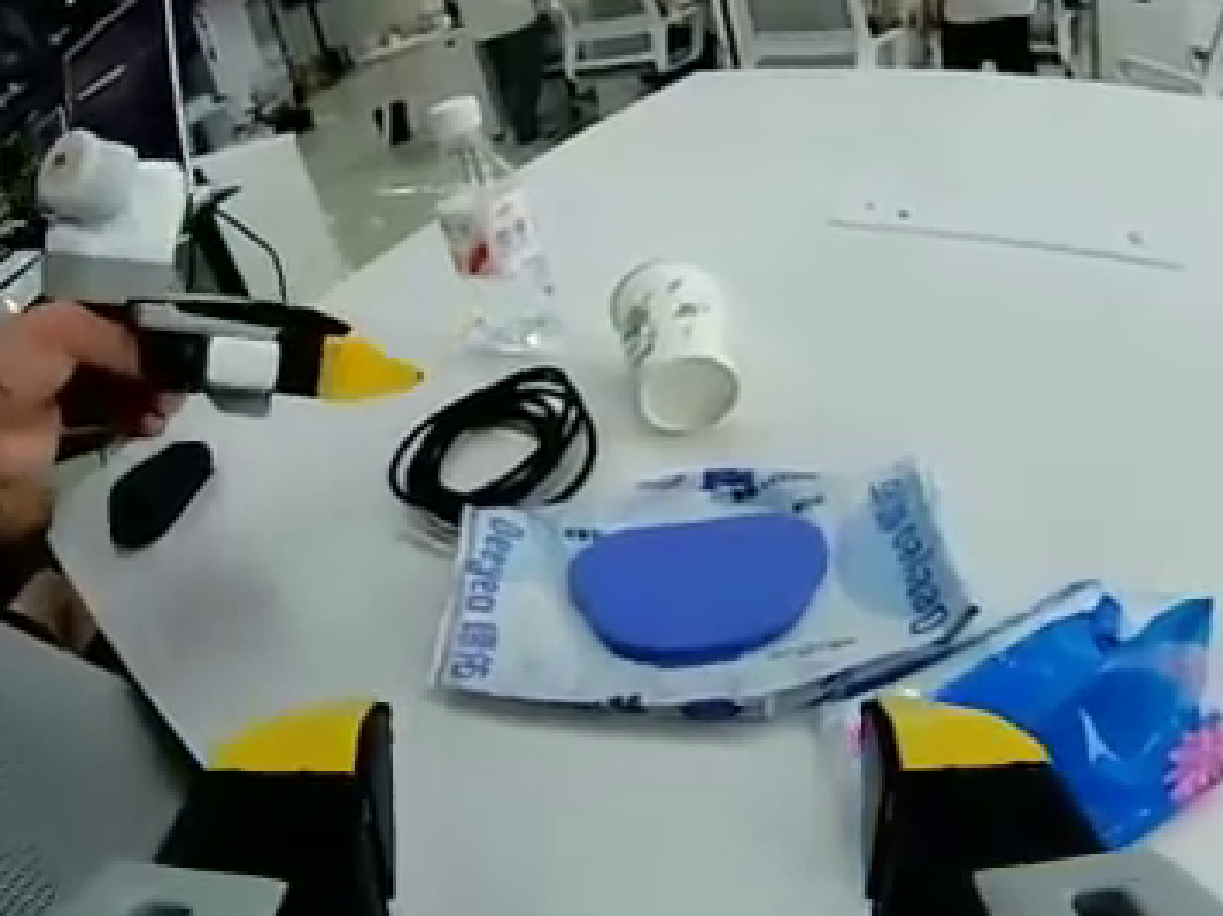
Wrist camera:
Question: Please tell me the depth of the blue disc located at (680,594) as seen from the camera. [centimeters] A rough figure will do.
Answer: 29 centimeters

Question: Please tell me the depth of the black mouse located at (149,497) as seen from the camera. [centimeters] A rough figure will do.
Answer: 43 centimeters

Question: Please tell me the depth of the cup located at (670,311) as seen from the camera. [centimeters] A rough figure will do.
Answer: 38 centimeters

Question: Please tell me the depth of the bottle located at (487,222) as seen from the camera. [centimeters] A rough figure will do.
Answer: 44 centimeters

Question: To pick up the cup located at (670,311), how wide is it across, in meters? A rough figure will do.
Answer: 0.05 meters

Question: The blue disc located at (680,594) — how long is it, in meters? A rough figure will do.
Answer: 0.10 meters

